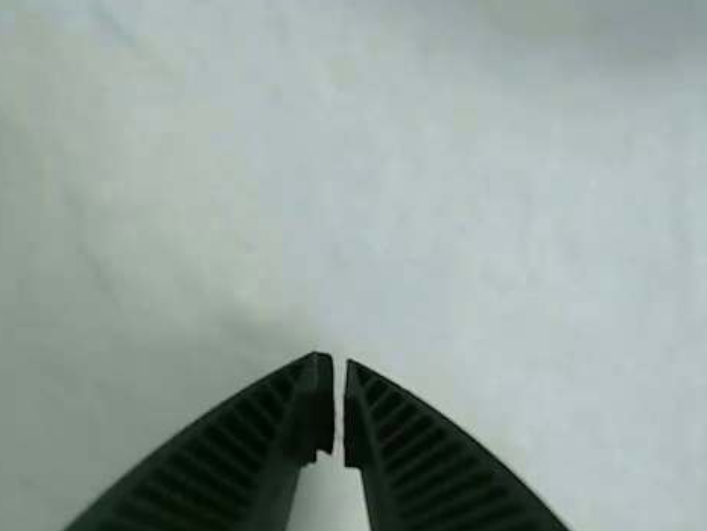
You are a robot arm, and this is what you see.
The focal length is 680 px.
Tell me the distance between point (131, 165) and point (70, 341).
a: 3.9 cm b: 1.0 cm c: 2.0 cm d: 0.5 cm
a

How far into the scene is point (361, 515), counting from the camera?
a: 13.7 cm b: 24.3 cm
a

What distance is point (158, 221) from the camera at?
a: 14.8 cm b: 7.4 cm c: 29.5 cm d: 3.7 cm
a

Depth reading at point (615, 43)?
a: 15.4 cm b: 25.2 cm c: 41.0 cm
a

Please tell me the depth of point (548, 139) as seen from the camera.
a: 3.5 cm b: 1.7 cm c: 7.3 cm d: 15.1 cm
d

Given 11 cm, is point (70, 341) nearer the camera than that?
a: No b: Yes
a

